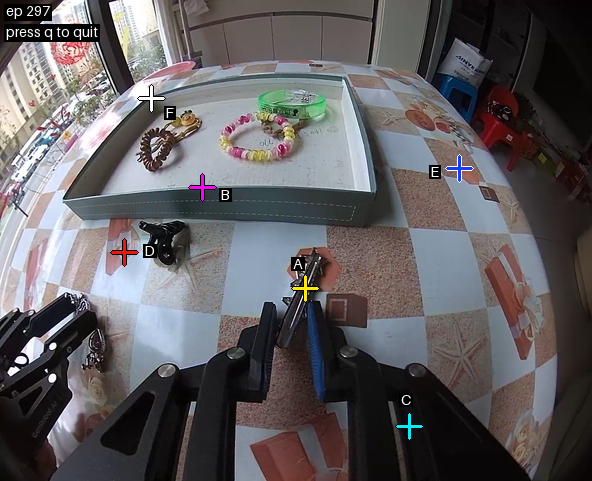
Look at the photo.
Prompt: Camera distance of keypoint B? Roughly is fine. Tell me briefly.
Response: Somewhere near 128 mm.

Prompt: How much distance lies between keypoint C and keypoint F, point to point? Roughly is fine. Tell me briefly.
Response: Roughly 426 mm.

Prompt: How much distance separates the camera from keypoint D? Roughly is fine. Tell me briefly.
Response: Close to 152 mm.

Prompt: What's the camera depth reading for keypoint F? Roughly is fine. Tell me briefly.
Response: Depth: 238 mm.

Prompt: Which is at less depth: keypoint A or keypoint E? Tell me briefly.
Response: Should be keypoint A.

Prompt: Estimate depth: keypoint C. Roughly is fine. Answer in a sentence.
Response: That's 49 mm.

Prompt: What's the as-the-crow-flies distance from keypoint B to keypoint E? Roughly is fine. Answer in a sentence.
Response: I get 251 mm.

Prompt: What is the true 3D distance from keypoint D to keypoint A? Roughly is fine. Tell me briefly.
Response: Best guess: 148 mm.

